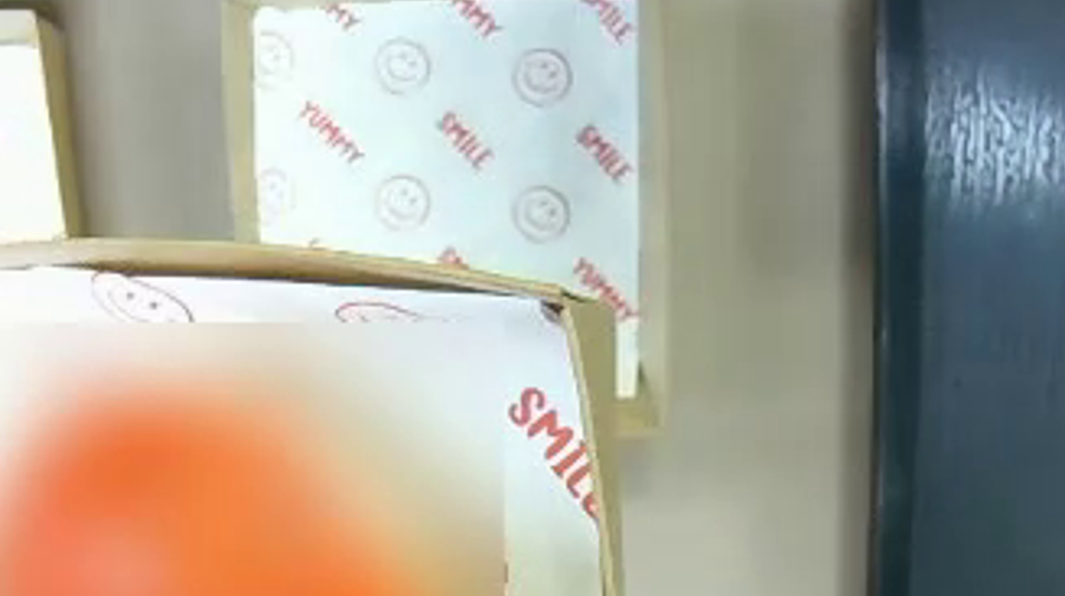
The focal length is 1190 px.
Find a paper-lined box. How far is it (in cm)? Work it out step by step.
Pixel: (457, 112)
Endpoints: (236, 193), (659, 193)
Size in pixels = 659 − 236 = 423 px
Actual size ≈ 14.1 cm
Distance = focal length × actual size / size in pixels = 1190 × 14.1 / 423 = 39.7 cm
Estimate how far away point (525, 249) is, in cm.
37.9
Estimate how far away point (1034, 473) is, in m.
0.39
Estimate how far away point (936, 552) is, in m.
0.40
